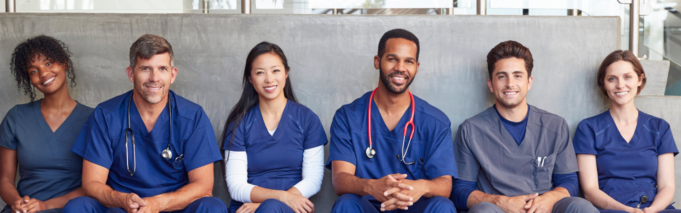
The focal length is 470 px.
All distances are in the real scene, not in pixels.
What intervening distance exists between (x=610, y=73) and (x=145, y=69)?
248 centimetres

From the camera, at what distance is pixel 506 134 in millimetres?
2469

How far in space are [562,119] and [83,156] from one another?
2.48 m

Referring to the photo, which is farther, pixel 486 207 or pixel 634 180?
pixel 634 180

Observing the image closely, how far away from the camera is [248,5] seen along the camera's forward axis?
119 inches

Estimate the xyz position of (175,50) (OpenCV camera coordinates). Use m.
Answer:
(-1.01, -0.35, 2.88)

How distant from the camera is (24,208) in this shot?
2.23 meters

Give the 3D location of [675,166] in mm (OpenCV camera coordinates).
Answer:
(2024, 361, 2826)

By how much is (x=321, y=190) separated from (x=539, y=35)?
5.36 ft

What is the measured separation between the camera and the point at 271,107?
8.18ft

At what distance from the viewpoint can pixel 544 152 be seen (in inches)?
96.4

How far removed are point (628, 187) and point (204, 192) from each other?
2167 millimetres

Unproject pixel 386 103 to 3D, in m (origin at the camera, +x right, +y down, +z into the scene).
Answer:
(0.24, -0.01, 2.40)

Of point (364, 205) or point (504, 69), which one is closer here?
point (364, 205)

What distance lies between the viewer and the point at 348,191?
2182mm

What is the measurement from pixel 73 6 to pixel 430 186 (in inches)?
97.8

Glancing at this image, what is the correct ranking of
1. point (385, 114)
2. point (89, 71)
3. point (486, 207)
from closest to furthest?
point (486, 207)
point (385, 114)
point (89, 71)

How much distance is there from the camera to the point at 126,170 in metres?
2.27

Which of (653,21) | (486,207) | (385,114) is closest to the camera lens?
(486,207)

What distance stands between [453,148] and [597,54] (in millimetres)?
1105

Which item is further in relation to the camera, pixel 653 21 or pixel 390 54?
pixel 653 21

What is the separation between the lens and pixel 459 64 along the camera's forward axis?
288cm

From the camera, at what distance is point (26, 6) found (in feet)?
9.82
